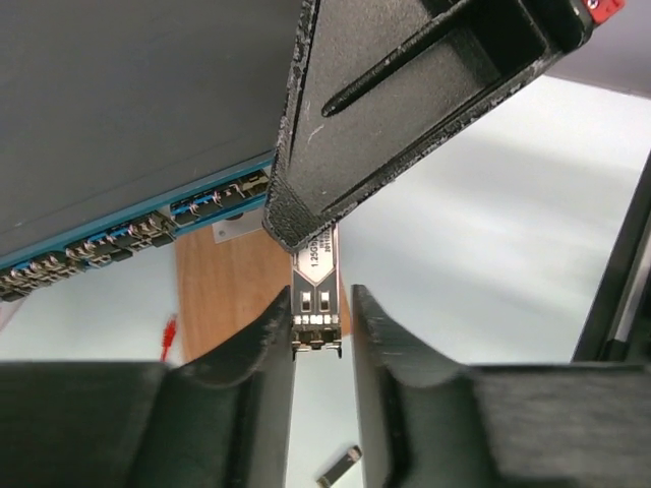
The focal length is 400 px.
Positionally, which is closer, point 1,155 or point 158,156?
point 158,156

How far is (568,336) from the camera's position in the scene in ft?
1.417

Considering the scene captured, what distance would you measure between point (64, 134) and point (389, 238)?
36.6 cm

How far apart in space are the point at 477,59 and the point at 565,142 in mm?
507

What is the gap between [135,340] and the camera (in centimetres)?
53.5

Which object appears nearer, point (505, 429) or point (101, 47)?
point (505, 429)

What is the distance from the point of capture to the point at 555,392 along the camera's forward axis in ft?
0.108

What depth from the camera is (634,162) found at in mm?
486

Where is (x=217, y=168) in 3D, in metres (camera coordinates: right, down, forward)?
(-0.061, -0.043, 0.215)

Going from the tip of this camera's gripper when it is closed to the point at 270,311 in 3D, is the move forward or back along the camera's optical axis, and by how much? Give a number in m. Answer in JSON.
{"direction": "back", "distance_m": 0.035}

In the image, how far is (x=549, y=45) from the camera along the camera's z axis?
8.6 cm

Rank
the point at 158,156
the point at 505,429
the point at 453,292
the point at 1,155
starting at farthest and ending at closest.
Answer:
the point at 453,292 > the point at 1,155 > the point at 158,156 > the point at 505,429

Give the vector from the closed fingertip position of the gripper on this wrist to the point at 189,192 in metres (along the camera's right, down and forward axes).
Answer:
(-0.074, -0.047, 0.067)

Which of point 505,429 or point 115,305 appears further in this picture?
point 115,305

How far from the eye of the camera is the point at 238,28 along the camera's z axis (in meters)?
0.252

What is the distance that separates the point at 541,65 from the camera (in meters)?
0.088

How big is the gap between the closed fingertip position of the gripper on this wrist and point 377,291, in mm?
351

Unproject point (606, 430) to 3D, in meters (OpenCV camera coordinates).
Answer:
(0.022, 0.015, 0.031)

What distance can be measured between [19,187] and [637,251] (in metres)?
0.586

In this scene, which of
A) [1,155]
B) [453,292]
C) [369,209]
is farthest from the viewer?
[369,209]

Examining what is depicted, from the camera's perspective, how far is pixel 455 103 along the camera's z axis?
9.5cm

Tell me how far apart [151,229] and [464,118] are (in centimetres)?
19.3

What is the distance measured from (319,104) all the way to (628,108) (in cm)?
59.2

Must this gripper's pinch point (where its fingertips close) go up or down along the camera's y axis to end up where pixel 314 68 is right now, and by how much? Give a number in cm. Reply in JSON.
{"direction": "up", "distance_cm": 6.0}

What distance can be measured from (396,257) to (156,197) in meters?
0.339

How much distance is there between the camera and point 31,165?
9.85 inches

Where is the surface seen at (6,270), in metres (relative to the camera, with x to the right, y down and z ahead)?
(-0.193, 0.014, 0.236)
